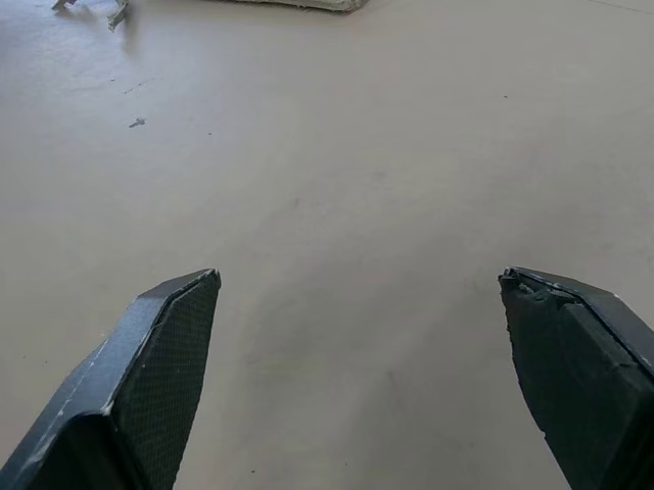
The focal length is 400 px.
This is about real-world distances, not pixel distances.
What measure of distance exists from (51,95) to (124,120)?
0.072m

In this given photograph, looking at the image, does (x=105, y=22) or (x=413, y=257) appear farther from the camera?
(x=105, y=22)

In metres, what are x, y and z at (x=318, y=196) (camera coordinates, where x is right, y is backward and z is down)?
(-0.001, -0.161, -0.019)

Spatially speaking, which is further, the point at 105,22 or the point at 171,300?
the point at 105,22

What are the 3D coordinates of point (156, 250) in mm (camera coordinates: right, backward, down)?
(-64, -156, 2)

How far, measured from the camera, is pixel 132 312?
0.071 meters

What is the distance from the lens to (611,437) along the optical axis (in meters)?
0.061

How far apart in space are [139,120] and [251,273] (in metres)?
0.126

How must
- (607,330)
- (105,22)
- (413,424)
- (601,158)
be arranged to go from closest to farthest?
(607,330), (413,424), (601,158), (105,22)

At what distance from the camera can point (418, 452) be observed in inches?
3.87

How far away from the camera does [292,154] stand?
0.178 m

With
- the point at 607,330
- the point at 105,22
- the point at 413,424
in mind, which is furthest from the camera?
the point at 105,22

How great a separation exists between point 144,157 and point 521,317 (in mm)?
177

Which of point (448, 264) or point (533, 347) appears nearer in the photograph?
point (533, 347)

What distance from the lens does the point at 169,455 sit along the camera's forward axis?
69 millimetres

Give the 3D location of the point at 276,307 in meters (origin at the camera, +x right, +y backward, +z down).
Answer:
(-0.015, -0.133, 0.021)

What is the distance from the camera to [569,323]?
71 millimetres

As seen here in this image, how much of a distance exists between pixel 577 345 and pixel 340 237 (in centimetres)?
9.0

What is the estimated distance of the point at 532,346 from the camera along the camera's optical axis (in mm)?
83

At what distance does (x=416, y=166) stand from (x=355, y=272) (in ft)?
0.178

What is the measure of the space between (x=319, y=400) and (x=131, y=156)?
0.498 ft

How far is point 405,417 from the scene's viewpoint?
10.5 cm

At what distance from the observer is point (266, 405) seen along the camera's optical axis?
0.364 ft
